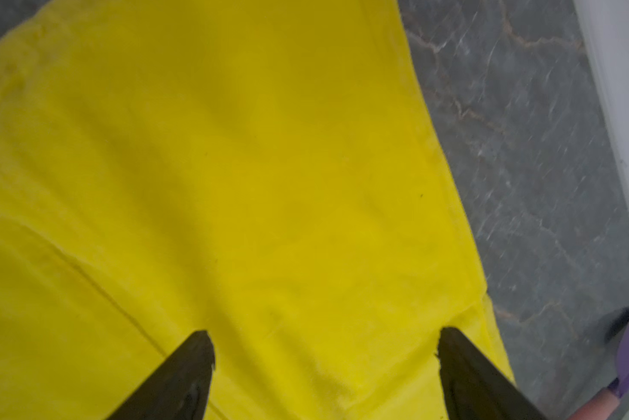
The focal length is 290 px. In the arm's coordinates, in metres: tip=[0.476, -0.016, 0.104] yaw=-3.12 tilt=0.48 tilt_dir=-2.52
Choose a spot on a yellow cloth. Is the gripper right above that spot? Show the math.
Yellow cloth: pixel (207, 177)
Where the gripper would land: (261, 245)
Error right in the picture ≈ -0.027 m
Error up in the picture ≈ 0.041 m
Picture right, in the arm's axes = (cos(yaw), sin(yaw)) = (cos(-3.12), sin(-3.12)) = (-1.000, -0.022)
Picture up, in the arm's axes = (-sin(yaw), cos(yaw)) = (0.022, -1.000)
Move = error right × picture right + error up × picture up = -0.027 × (-1.000, -0.022) + 0.041 × (0.022, -1.000) = (0.028, -0.040) m
Target = tip + move = (0.476, -0.016) + (0.028, -0.040) = (0.504, -0.056) m
Length of the move = √(0.028² + (-0.040)²) = 0.049 m
Lined up (within 0.02 m)? 0.049 ≥ 0.02, so no
